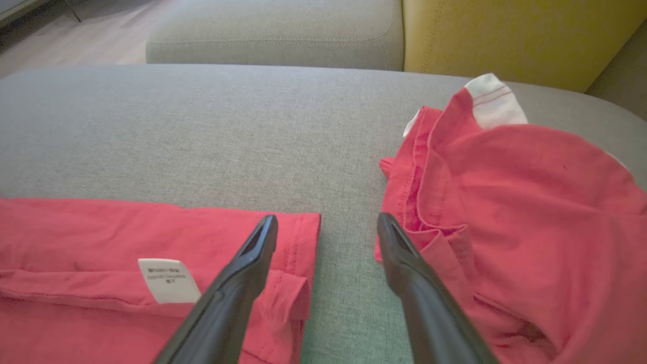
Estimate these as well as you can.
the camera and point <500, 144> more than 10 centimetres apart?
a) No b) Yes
b)
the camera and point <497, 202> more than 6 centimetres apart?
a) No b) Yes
b)
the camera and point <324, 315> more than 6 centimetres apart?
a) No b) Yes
b)
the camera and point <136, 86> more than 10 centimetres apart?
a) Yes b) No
a)
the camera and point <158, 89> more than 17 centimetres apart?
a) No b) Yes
b)
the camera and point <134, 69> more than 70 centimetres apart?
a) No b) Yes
a)
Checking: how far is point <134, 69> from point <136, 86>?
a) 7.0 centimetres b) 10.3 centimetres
a)
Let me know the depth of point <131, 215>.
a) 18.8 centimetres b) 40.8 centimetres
a)
